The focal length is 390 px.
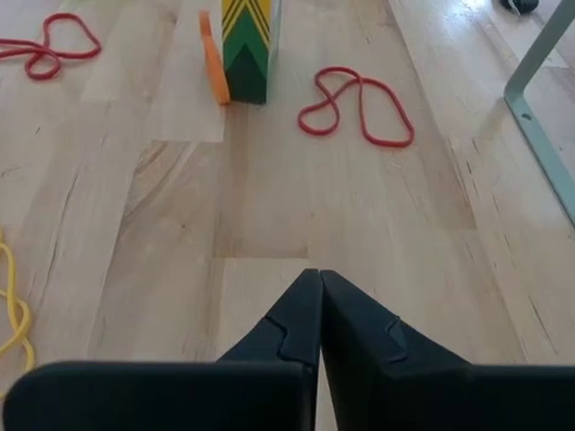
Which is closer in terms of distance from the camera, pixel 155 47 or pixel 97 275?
pixel 97 275

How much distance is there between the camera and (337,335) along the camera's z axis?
81 millimetres

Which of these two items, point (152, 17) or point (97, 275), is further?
point (152, 17)

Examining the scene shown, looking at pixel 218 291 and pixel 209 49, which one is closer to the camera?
pixel 218 291

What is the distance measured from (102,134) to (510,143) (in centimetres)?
25.5

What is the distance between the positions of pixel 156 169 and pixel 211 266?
0.07m

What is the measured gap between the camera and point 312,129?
24.0 centimetres

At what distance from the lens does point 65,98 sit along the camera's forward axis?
241mm

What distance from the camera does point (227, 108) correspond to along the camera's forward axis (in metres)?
0.25

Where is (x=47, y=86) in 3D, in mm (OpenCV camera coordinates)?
(-154, -82, 247)

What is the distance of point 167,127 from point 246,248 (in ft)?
0.32

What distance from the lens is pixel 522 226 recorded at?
0.691 feet

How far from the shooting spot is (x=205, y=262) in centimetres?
18.1

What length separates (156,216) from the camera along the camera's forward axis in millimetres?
195

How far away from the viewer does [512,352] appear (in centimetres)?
16.7

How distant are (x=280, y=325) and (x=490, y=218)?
7.14 inches

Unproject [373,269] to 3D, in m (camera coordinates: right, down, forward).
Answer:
(0.041, 0.026, 0.187)
